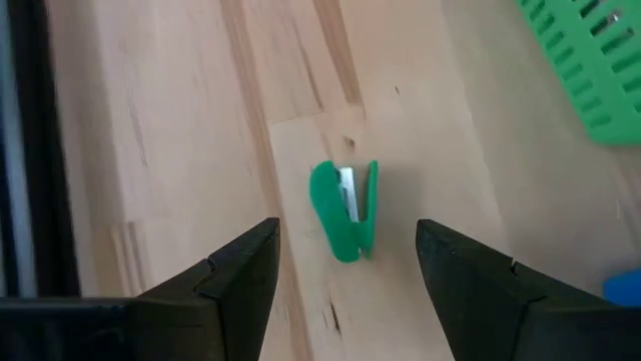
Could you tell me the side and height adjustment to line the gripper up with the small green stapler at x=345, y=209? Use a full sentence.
Lining up the fingers on the small green stapler at x=345, y=209 means moving them 0.1 inches left and 0.2 inches up.
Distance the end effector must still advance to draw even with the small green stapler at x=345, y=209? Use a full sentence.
In the pointing direction, the distance still to close between the jaws and the small green stapler at x=345, y=209 is 0.5 inches.
